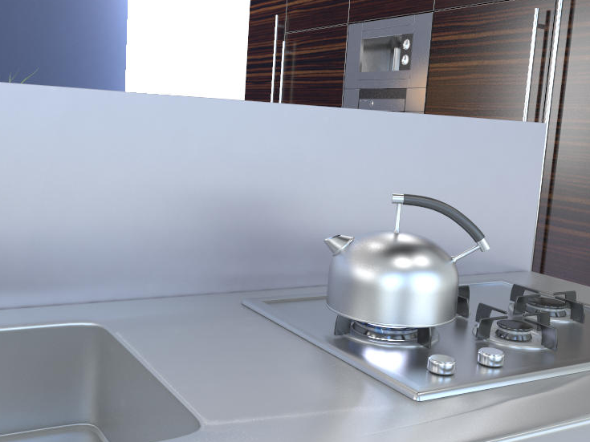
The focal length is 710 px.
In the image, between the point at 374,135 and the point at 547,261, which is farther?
the point at 547,261

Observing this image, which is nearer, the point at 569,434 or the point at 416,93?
the point at 569,434

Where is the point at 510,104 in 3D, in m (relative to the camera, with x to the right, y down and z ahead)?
(1.03, -0.56, 3.44)

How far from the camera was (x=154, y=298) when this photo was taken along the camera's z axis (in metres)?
1.38

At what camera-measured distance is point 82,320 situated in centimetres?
120

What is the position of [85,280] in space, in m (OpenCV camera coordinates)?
(-0.39, 0.11, 1.30)

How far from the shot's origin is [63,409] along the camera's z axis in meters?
1.20

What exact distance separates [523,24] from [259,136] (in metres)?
2.36

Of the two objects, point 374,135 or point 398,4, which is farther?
point 398,4

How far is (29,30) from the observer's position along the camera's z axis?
7095mm

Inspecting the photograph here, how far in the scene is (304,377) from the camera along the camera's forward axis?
39.5 inches

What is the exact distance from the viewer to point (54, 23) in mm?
7211

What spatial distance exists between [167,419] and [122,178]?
526 millimetres

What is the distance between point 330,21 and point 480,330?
3824mm

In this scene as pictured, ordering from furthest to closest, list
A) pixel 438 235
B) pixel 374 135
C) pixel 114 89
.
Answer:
pixel 114 89 → pixel 438 235 → pixel 374 135

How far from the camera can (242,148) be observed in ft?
4.68

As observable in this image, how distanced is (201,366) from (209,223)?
0.44 meters

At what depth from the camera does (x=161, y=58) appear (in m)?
7.56

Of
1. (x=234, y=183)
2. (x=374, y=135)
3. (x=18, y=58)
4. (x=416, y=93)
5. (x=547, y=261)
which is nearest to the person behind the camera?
(x=234, y=183)

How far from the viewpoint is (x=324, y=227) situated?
5.11ft

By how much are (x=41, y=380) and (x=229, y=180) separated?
517 millimetres

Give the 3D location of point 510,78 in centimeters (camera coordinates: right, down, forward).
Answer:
(103, -68, 344)

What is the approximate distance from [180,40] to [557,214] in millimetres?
4873
